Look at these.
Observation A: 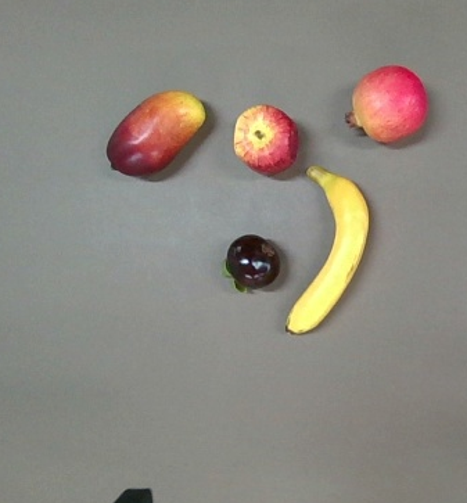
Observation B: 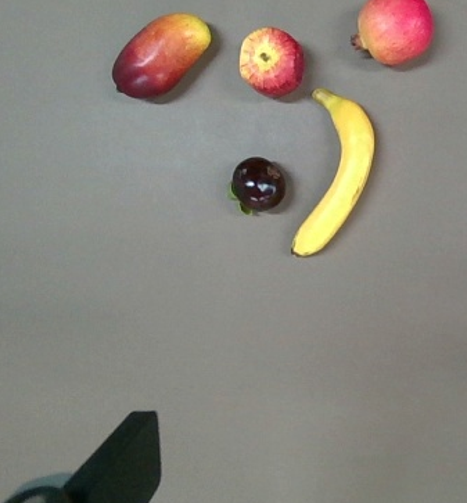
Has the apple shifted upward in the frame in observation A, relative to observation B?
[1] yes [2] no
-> [2] no
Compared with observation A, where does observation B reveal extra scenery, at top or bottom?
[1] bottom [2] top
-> [1] bottom
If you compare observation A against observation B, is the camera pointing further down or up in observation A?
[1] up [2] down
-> [1] up
